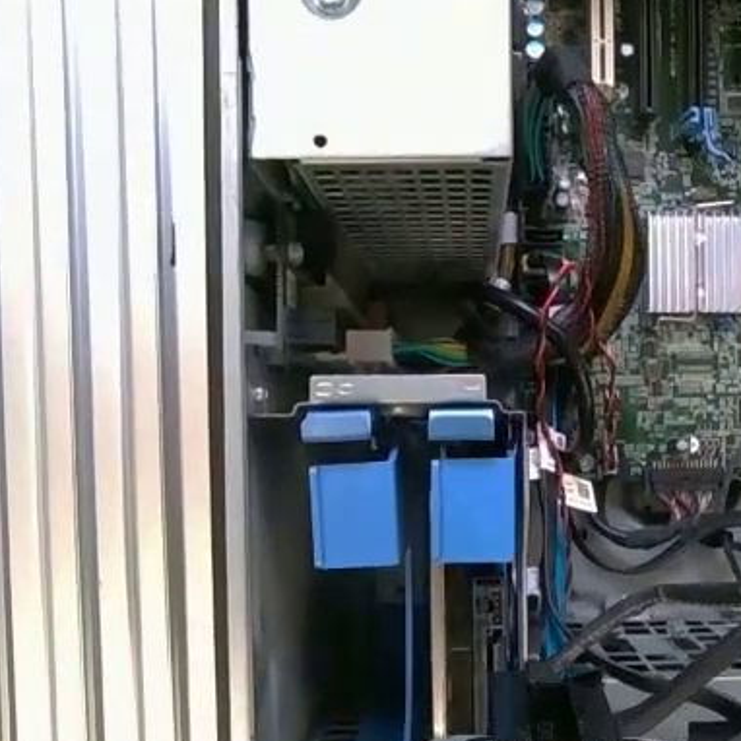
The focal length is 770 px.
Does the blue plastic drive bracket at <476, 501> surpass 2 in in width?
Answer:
No.
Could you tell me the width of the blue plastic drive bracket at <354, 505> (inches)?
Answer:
0.8 in.
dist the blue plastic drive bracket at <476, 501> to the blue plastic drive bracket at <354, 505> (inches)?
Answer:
1.2 in.
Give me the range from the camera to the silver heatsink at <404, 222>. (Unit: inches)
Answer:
8.9 in.
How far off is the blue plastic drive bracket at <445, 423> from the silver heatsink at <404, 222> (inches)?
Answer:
3.0 in.
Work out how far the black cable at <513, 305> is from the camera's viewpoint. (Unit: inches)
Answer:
9.8 in.
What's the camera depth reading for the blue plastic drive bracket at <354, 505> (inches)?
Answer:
7.5 in.
